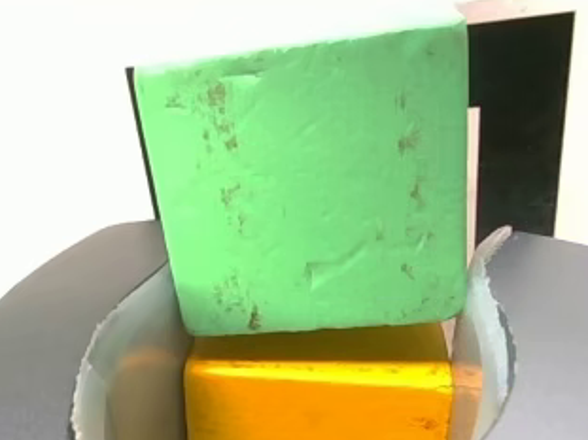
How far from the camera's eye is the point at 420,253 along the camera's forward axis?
94 mm

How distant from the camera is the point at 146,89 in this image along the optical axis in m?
0.09

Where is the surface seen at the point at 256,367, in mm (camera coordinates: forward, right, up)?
(103, -5, -21)

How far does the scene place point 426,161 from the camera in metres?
0.09

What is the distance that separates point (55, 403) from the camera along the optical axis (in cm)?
7.6

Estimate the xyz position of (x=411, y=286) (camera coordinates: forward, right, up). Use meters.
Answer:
(0.096, 0.015, -0.009)

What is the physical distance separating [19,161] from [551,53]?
0.417 feet

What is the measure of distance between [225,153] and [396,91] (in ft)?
0.07

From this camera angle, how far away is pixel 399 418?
103 mm

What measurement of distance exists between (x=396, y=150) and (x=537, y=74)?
0.10 meters

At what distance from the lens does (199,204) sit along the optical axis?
0.307 ft

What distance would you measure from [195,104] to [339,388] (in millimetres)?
43

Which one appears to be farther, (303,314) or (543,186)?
(543,186)

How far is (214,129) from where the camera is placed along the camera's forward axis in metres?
0.09

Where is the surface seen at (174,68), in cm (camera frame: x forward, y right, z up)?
(8.8, -1.4, 1.8)

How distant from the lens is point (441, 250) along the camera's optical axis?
9.4 cm

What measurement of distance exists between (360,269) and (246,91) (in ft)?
0.09

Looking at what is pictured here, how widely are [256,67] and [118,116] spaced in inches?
3.92

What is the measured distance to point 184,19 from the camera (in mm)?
170

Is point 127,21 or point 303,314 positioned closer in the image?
point 303,314
